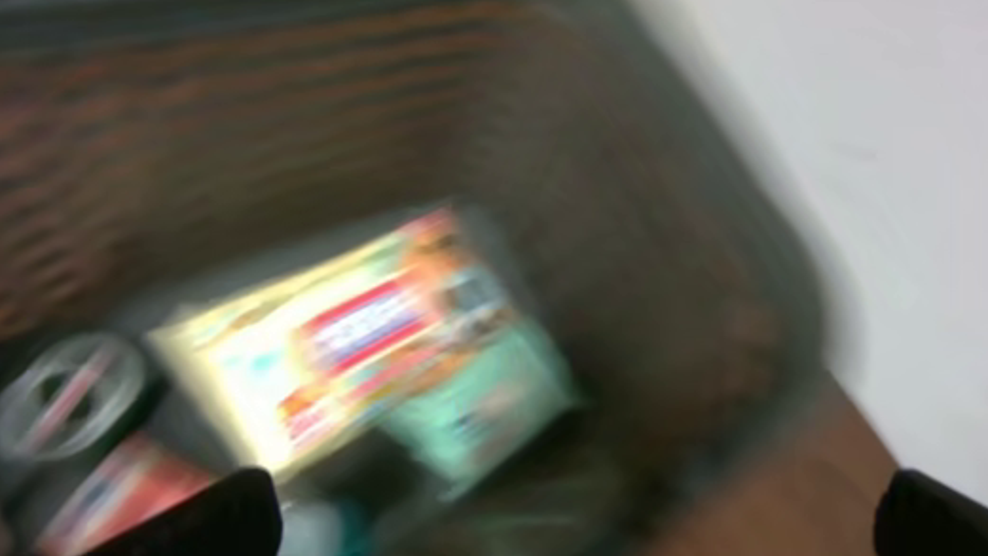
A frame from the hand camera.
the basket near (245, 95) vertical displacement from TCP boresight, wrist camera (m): 0.025 up
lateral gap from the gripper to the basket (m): 0.162 left
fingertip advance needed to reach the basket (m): 0.238
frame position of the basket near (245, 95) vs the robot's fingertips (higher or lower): higher
